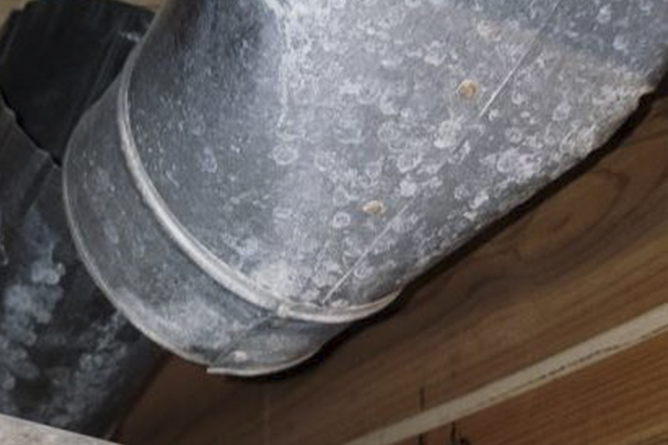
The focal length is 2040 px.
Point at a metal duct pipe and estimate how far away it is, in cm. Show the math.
Position in the image: (19, 241)
Opposite edges: (0, 409), (48, 0)
Span in the image = sqrt((48 - 0)**2 + (409 - 0)**2) = 412 px
True span ~ 29.0 cm
Depth = focal length * true span / span in the image = 2040 * 29.0 / 412 = 143.6 cm
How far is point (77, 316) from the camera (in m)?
1.391
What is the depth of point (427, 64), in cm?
101.5
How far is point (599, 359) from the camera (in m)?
1.237
